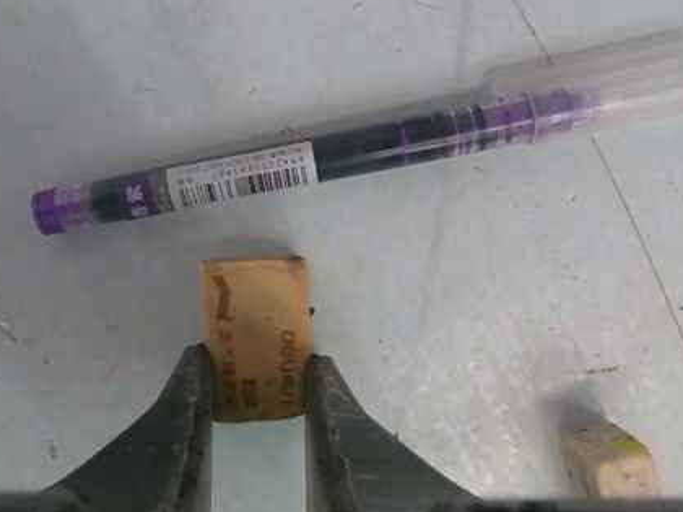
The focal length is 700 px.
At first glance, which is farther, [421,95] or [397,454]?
[421,95]

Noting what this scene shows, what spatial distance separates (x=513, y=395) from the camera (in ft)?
0.513

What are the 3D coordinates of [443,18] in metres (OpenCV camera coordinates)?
(0.021, -0.049, 0.149)

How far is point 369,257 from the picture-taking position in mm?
152

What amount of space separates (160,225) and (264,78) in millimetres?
38

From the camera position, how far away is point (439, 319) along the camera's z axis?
0.505ft

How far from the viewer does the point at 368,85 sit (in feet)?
0.489

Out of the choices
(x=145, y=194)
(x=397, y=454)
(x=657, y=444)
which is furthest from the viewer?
(x=657, y=444)

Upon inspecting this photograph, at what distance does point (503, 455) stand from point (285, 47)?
3.96 inches

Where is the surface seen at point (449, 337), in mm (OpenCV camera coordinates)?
(23, 18, 154)

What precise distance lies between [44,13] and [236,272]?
6.8cm

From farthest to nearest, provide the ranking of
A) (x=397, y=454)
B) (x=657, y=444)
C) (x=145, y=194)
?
(x=657, y=444) > (x=145, y=194) > (x=397, y=454)

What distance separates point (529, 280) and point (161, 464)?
0.096 m

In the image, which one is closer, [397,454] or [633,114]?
[397,454]

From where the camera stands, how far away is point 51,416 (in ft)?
0.489

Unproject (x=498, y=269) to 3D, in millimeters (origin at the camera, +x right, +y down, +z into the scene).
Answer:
(33, 3, 154)

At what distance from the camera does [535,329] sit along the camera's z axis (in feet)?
0.510

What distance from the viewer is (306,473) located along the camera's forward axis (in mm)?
141

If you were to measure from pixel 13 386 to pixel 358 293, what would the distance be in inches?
3.11

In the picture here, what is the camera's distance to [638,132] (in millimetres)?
154

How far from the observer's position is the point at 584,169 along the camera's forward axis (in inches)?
6.06

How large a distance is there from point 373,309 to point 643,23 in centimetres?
8.1

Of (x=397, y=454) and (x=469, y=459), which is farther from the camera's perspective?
(x=469, y=459)
